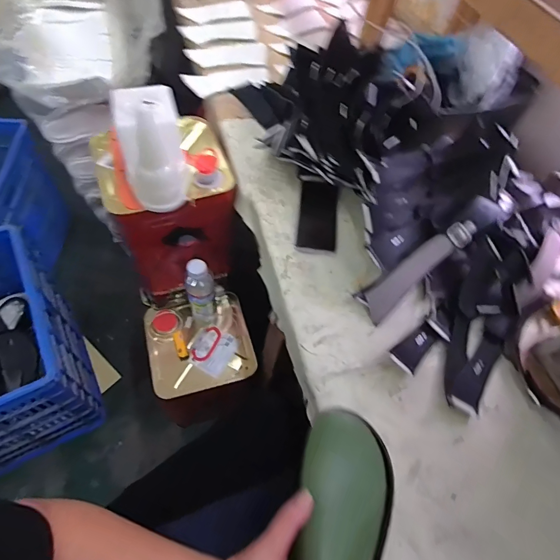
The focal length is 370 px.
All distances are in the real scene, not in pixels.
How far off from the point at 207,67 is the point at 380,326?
802 mm

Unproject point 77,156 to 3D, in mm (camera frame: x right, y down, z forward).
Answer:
(-572, -349, 1053)

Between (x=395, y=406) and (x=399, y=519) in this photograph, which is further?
(x=395, y=406)

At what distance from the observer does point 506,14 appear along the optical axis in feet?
1.71

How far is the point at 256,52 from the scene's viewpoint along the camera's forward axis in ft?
3.30

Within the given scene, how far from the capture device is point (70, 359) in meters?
1.02

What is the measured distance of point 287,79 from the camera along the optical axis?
2.731 ft

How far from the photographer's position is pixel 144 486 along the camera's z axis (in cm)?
56.7

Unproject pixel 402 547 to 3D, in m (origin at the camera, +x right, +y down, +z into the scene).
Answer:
(0.143, 0.311, 0.434)

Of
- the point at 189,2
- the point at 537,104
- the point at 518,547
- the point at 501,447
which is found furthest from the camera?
the point at 189,2

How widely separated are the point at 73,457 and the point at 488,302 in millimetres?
1147

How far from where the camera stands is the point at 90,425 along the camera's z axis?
3.605 feet

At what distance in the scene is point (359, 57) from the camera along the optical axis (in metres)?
0.64

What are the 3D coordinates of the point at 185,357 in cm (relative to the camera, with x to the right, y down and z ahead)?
(-22.5, 18.6, 89.1)

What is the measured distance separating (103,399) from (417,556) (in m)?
1.03

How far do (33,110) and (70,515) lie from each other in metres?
0.88

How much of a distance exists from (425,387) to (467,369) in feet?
0.25

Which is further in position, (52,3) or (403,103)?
(52,3)

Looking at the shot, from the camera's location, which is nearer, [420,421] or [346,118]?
[420,421]

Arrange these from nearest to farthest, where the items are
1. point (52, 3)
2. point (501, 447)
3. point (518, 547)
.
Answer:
point (518, 547), point (501, 447), point (52, 3)

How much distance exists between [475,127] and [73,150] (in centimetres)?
100.0

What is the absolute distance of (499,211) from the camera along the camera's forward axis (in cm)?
60.3

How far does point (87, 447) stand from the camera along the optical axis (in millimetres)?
1092
